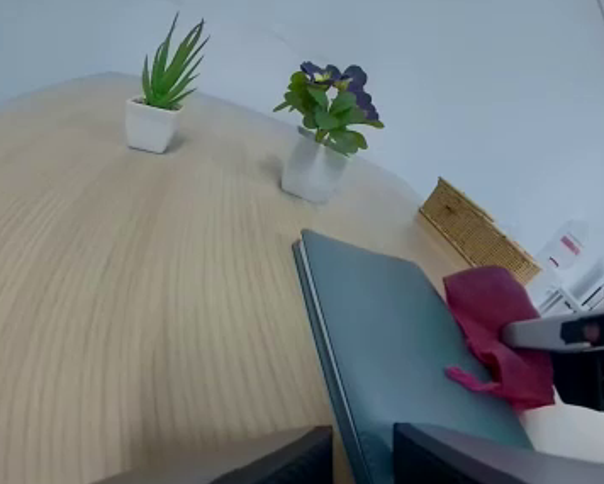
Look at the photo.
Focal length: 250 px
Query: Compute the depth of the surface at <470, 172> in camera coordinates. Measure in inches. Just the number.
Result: 40.9
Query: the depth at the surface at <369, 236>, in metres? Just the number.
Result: 0.312
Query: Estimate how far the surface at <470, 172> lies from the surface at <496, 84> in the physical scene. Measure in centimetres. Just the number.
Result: 40.7
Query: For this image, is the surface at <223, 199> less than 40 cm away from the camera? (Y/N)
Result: Y
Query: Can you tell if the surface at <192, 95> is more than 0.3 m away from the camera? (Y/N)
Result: Y
